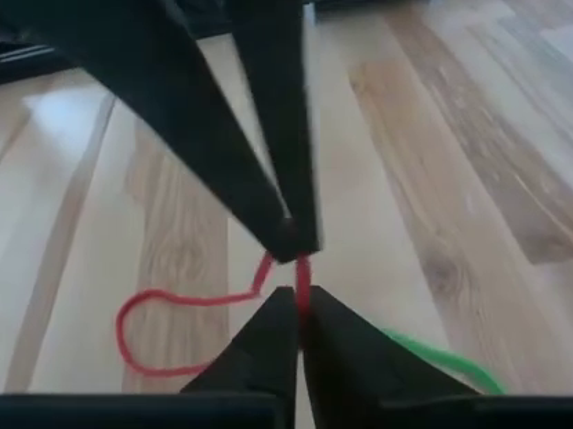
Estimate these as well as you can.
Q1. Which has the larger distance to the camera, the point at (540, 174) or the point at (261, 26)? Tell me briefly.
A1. The point at (540, 174) is the more distant one.

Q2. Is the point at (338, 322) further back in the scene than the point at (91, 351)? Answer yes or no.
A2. no

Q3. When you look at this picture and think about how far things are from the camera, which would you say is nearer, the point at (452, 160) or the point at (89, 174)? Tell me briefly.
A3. The point at (452, 160), I think.

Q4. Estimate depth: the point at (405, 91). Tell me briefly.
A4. About 295 mm from the camera.

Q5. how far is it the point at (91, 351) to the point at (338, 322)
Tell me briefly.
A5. Somewhere around 152 mm.

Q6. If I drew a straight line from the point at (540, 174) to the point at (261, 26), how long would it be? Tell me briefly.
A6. Estimated: 198 mm.

